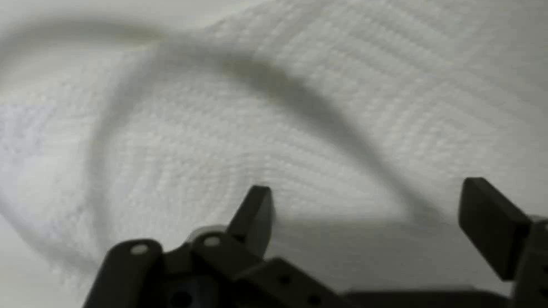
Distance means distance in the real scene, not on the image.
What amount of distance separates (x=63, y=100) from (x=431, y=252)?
152mm

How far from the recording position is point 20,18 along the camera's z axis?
12.0cm

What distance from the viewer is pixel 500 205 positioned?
0.14 m

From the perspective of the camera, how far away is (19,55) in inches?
4.93

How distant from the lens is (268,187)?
150 mm

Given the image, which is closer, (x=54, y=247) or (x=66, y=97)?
(x=66, y=97)

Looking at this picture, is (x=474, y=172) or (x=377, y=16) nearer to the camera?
(x=377, y=16)

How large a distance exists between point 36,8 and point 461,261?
18.3cm

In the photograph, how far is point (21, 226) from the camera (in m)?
0.15

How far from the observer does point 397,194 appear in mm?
157

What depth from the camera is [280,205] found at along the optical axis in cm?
15.6

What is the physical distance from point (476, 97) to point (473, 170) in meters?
0.03

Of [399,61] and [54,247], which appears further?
[54,247]

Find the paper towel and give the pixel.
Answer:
(402,56)

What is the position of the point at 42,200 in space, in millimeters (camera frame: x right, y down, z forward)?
(-83, 17, 150)

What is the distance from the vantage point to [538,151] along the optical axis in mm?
152

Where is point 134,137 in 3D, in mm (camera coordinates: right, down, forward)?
(-47, -6, 140)

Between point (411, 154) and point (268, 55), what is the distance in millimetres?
64
